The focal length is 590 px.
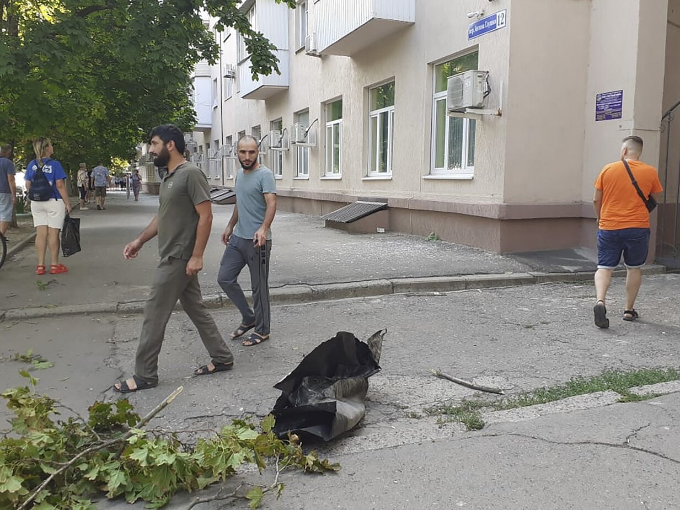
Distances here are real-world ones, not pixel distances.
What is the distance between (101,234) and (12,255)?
3.47 meters

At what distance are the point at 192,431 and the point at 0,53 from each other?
5659 mm

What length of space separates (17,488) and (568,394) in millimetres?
3360

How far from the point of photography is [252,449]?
2952mm

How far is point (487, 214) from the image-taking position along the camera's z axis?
9.33m

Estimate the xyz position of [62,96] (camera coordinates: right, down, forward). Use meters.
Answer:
(-4.93, -2.82, 10.41)

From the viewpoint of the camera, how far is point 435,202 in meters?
10.9

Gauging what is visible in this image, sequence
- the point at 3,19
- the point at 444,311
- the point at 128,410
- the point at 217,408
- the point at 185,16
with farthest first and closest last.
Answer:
the point at 3,19 > the point at 185,16 > the point at 444,311 > the point at 217,408 > the point at 128,410

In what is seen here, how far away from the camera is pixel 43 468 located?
275cm

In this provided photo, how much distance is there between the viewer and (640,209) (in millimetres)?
5935

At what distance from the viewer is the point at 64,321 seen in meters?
6.10

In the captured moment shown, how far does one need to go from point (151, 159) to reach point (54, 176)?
4345 mm

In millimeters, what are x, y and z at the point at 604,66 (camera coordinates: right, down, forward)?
(4072, -2902, 9103)

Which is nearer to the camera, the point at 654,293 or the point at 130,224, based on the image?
the point at 654,293

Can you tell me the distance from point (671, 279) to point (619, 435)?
225 inches

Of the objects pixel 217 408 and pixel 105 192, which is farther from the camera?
pixel 105 192

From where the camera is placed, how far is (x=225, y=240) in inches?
228

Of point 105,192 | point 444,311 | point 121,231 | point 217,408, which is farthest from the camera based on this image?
point 105,192

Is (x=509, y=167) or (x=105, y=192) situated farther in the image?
(x=105, y=192)

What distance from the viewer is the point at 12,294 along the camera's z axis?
6.93 meters

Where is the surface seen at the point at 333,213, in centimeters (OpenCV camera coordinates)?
(-15, -97, 1363)

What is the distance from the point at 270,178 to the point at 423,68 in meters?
7.10

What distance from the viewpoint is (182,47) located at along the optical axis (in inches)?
320
